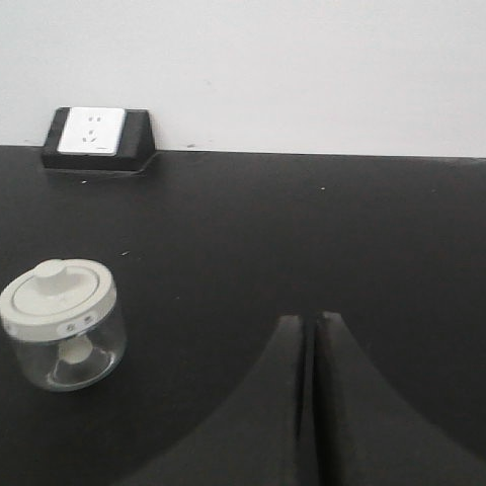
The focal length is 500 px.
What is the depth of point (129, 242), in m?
0.60
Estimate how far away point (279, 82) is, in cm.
77.6
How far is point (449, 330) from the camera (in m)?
0.48
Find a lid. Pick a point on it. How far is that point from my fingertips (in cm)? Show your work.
Where the fingertips would meet: at (309, 351), depth ~ 12.0 cm
Lid: at (62, 298), depth ~ 37.4 cm
Ahead = object depth - fingertip depth = 37.4 - 12.0 = 25.4 cm
Right of the fingertips ~ -18.3 cm
Down from the fingertips ~ 2.3 cm
Total distance = sqrt(ahead**2 + right**2 + down**2) = sqrt(25.4**2 + (-18.3)**2 + 2.3**2) = 31.4 cm
